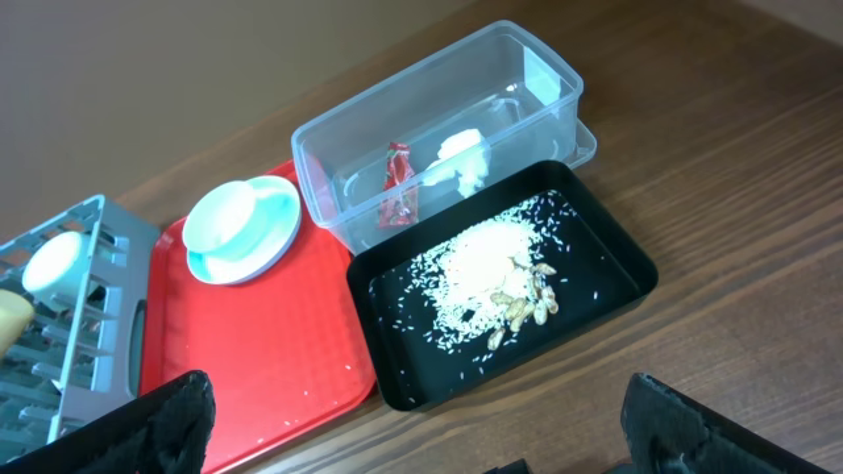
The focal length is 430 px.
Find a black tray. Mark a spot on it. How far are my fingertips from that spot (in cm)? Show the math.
Where the fingertips would meet: pixel (416, 392), depth ≈ 9.5 cm
Black tray: pixel (598, 258), depth ≈ 42.6 cm
Ahead = object depth - fingertip depth = 42.6 - 9.5 = 33.1 cm
Right of the fingertips ≈ 18.1 cm
Down from the fingertips ≈ -1.2 cm
Straight-line distance = sqrt(ahead^2 + right^2 + down^2) = sqrt(33.1^2 + 18.1^2 + (-1.2)^2) = 37.7 cm
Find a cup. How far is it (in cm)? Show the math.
Pixel: (227, 221)
Edges: (197, 253), (256, 193)
Span in pixels = sqrt((256 - 197)^2 + (253 - 193)^2) = 84 px
Real span ≈ 10.8 cm
Distance from the camera = focal length * real span / span in pixels = 430 * 10.8 / 84 = 55.3 cm
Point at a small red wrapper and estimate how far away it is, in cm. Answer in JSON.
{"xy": [399, 208], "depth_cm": 45.9}
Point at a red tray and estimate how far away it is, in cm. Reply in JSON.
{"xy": [268, 333], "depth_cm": 50.8}
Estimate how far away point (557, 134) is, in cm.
46.5
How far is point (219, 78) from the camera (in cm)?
72.3
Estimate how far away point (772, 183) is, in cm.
41.0
